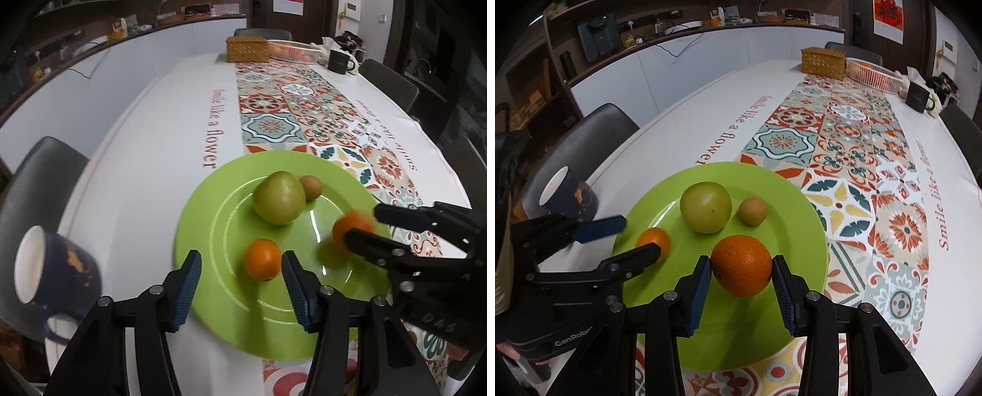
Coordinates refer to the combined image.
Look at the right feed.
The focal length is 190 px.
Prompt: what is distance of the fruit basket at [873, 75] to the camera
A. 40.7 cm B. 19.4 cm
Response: A. 40.7 cm

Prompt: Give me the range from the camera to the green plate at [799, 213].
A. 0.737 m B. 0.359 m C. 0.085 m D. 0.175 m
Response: D. 0.175 m

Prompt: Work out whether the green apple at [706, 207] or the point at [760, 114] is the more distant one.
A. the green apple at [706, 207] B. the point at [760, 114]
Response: B. the point at [760, 114]

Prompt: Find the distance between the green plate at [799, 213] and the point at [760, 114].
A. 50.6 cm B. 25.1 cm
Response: B. 25.1 cm

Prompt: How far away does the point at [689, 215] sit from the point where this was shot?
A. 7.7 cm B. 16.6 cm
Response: B. 16.6 cm

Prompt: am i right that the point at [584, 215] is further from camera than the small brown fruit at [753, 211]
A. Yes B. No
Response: A. Yes

